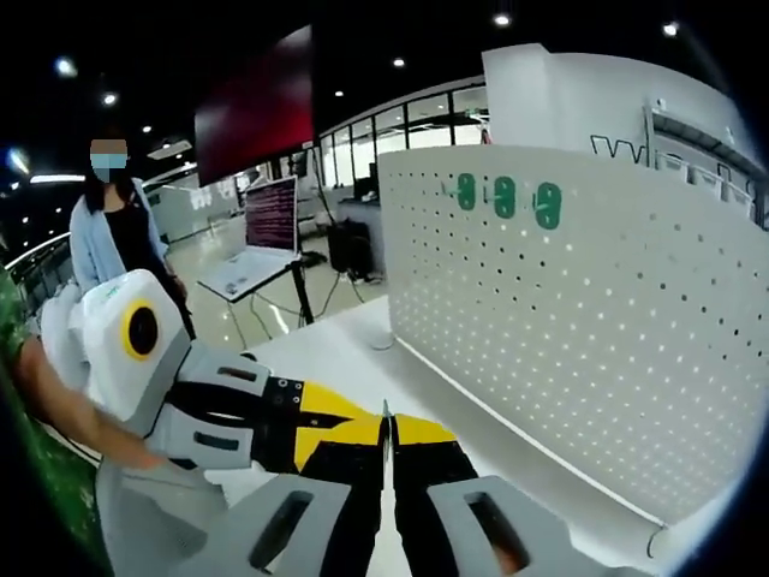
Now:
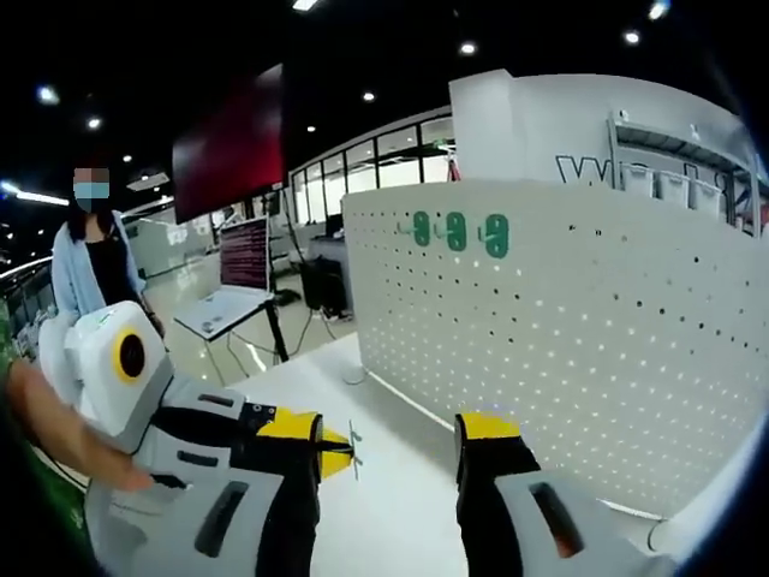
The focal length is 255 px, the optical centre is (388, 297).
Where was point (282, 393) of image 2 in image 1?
[307, 358]
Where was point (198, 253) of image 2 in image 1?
[223, 216]
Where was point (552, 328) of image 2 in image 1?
[593, 309]
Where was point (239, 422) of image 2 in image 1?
[263, 399]
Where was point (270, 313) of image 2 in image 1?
[297, 274]
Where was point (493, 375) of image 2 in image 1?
[529, 352]
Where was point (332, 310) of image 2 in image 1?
[357, 273]
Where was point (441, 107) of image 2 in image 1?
[474, 77]
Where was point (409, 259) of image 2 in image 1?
[450, 222]
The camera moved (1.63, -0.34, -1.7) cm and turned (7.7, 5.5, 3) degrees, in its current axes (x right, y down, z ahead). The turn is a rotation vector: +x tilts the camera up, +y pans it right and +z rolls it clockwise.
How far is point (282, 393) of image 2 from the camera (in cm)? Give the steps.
Match in image 1: (307, 358)
Lens distortion: too large to triangulate
Depth: about 48.8 cm
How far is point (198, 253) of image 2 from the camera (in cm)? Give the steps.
Match in image 1: (223, 216)
Lens distortion: too large to triangulate
Depth: about 443.4 cm
